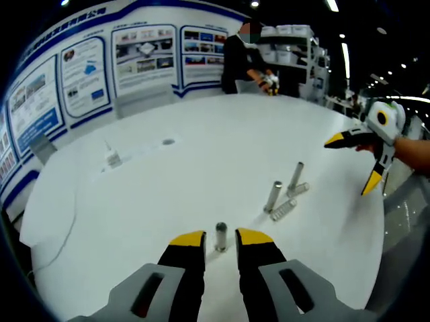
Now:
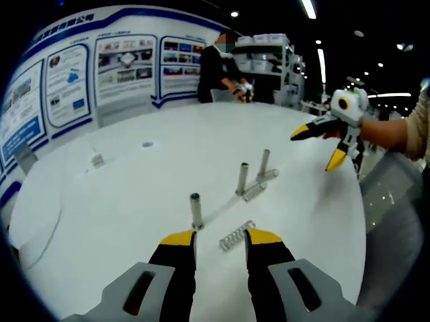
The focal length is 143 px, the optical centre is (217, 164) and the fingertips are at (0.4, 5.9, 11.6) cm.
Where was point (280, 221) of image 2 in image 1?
[307, 244]
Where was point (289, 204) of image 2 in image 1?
[318, 226]
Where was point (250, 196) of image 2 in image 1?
[279, 215]
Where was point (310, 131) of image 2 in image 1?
[344, 140]
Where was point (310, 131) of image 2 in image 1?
[345, 141]
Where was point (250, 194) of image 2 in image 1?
[279, 213]
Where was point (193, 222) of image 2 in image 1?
[216, 244]
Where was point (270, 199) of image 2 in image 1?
[300, 219]
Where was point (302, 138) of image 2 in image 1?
[336, 147]
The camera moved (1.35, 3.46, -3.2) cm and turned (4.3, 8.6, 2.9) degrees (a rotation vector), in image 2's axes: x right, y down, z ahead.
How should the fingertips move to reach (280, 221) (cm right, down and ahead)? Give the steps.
Same point in image 1: (307, 244)
Lens distortion: too large to triangulate
Estimated depth: about 18.5 cm
Right of the camera: about 9.4 cm
Down from the camera: about 8.5 cm
Offset = (right, down, depth) - fingertips = (9.4, 8.5, 18.5) - (0.4, 5.9, 11.6) = (9.0, 2.6, 6.9) cm
Would closing now pinch that exact spot? no
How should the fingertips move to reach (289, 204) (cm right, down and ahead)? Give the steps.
Same point in image 1: (318, 226)
Lens distortion: too large to triangulate
Estimated depth: about 21.4 cm
Right of the camera: about 12.2 cm
Down from the camera: about 6.9 cm
Offset = (right, down, depth) - fingertips = (12.2, 6.9, 21.4) - (0.4, 5.9, 11.6) = (11.8, 1.0, 9.8) cm
Would closing now pinch that exact spot? no
